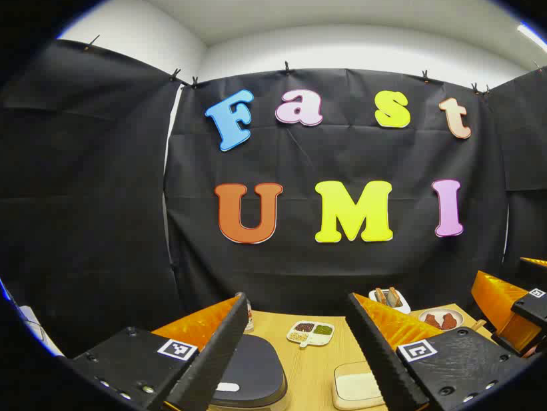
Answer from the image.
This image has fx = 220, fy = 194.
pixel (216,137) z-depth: 1010 mm
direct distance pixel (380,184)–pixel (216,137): 835 mm
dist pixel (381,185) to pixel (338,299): 622 mm
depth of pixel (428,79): 719 mm
